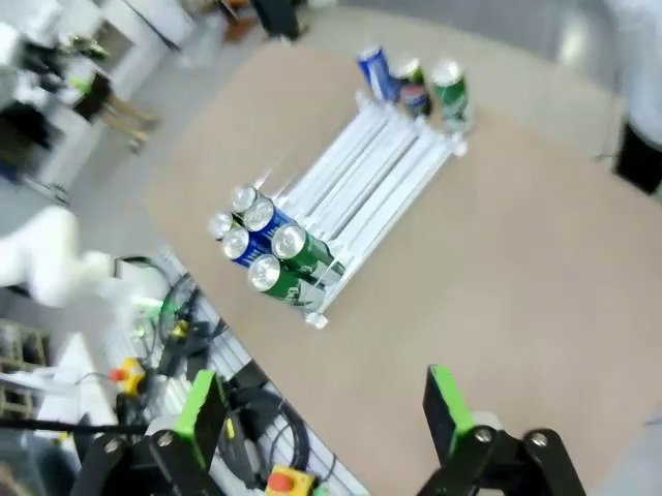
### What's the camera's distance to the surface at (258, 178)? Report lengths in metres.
Roughly 0.765 m from the viewpoint.

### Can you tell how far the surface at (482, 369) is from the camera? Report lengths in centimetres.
Approximately 46.0 cm.

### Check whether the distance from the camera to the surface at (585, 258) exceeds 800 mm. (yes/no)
no

